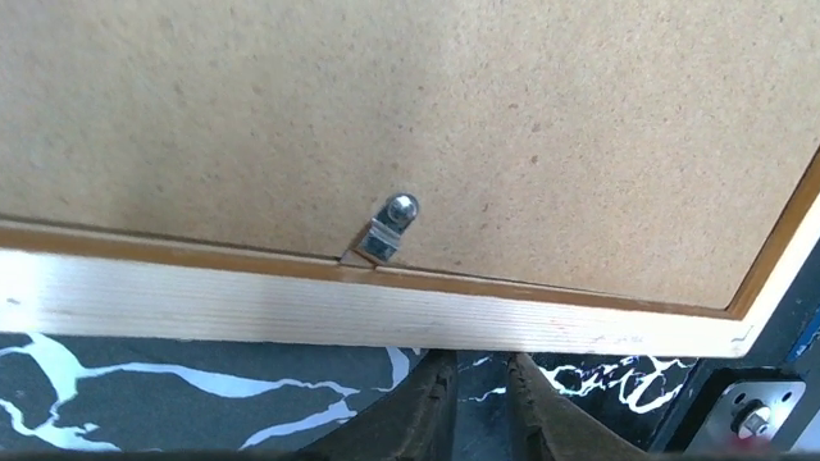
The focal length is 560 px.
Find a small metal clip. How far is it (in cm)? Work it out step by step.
Pixel: (376, 246)
Opposite edges: (362, 263), (413, 197)
Size in pixels = √((413 − 362)² + (263 − 197)²) = 83 px
Physical size ≈ 1.8 cm
Distance from the camera = focal length × physical size / size in pixels = 560 × 1.8 / 83 = 12.1 cm
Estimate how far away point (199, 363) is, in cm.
12.4
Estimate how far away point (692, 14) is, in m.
0.122
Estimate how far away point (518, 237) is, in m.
0.135
